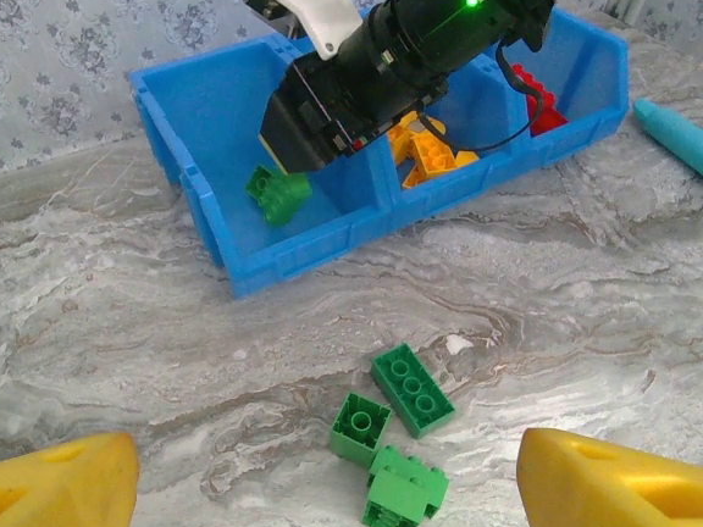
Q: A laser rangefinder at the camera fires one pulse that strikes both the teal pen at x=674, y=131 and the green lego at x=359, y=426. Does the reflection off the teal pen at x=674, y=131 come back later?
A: Yes.
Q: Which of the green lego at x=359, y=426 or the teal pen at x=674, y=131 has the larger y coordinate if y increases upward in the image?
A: The teal pen.
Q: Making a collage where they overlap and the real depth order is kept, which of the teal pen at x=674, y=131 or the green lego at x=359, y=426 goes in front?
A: The green lego.
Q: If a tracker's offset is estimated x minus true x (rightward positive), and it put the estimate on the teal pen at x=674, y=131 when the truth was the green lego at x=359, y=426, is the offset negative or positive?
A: Positive.
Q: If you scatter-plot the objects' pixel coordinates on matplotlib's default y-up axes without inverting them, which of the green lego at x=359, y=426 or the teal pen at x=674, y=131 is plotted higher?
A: The green lego.
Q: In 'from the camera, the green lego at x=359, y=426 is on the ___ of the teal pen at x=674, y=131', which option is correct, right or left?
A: Left.
